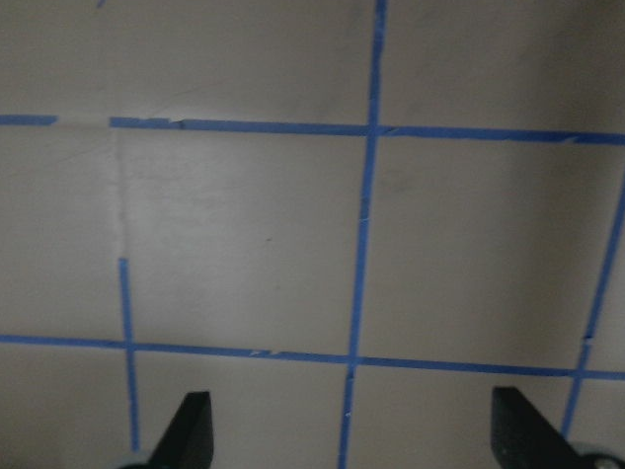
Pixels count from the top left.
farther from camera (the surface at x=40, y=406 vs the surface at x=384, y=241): surface at x=40, y=406
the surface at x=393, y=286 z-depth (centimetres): 46.5
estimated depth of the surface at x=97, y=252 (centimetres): 47.8
